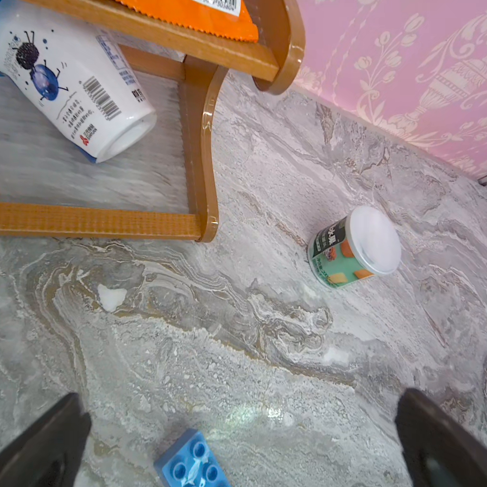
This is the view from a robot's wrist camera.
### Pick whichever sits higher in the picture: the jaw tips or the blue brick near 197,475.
The jaw tips.

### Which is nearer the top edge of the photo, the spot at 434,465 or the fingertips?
The fingertips.

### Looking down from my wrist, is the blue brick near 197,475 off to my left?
Yes.

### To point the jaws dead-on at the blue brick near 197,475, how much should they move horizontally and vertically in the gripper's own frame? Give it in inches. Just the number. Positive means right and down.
[-1.2, 5.7]

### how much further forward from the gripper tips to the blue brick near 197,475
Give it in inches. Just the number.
2.2

